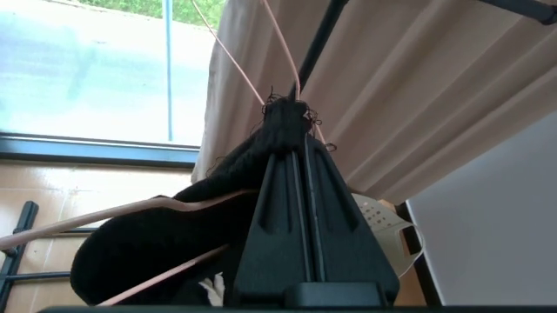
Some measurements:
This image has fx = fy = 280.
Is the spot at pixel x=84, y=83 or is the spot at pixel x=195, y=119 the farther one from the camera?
I'd go with the spot at pixel x=195, y=119.
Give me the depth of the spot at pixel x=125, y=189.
Around 1.26m.
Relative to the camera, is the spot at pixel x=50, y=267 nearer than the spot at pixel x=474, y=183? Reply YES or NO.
YES
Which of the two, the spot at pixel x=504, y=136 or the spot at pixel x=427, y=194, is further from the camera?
The spot at pixel x=427, y=194, I'd say.
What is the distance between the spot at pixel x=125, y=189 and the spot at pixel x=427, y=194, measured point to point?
I get 1.49m.
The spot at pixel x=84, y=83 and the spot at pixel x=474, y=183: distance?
Roughly 1.66m in a straight line.
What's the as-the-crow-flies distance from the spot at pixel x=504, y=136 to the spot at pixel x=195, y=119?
I'd say 1.27m.
